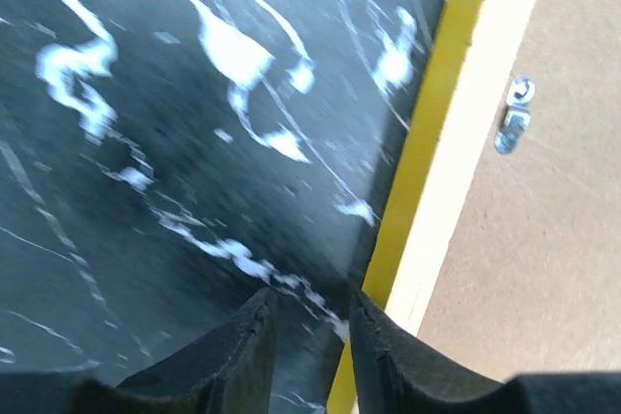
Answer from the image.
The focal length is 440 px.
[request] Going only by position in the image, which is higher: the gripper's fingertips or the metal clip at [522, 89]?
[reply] The metal clip at [522, 89].
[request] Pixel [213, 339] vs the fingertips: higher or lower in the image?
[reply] Lower.
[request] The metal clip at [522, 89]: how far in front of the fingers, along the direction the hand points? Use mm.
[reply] Approximately 52 millimeters.
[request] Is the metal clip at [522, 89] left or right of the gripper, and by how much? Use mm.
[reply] Right: 71 millimeters.
